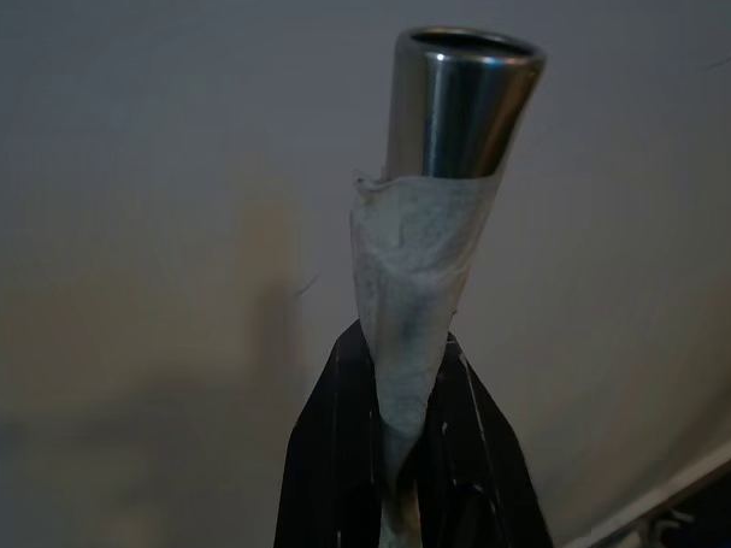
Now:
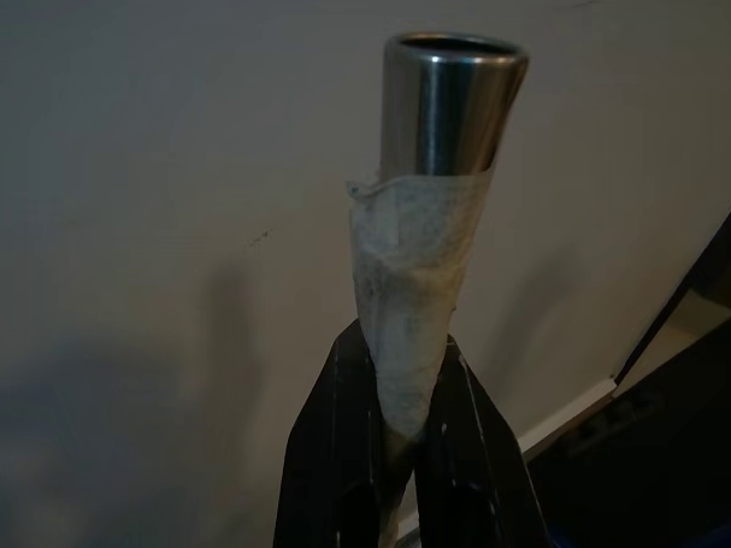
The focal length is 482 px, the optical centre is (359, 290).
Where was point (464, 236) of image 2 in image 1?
on the gripper
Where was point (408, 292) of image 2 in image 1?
moved
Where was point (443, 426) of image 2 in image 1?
on the gripper
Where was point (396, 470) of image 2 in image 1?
on the gripper
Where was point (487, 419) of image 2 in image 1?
on the gripper
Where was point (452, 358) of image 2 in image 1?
on the gripper
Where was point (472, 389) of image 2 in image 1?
on the gripper
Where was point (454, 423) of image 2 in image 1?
on the gripper
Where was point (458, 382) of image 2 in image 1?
on the gripper
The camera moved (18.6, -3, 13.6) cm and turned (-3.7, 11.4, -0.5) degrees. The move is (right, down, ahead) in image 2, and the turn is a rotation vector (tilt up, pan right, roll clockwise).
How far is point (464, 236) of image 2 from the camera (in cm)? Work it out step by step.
Same point in image 1: it moves with the camera, so can't triangulate
Depth ≈ 6.3 cm
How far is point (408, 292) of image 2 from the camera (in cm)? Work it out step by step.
Same point in image 1: it moved, so can't triangulate
Depth ≈ 6.5 cm
